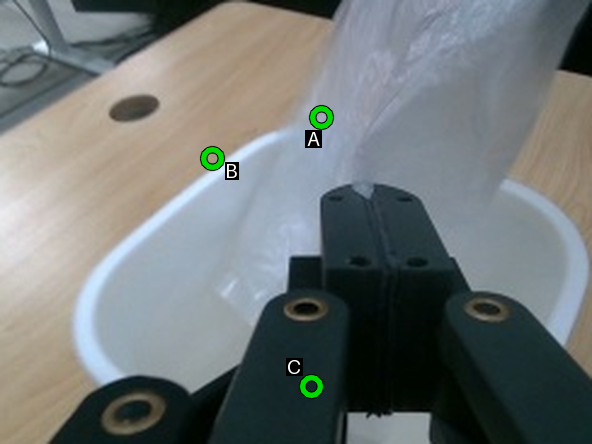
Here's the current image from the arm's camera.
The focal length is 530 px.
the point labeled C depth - 2.4 inches
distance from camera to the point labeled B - 18.2 inches
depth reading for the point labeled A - 5.5 inches
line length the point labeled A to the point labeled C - 3.6 inches
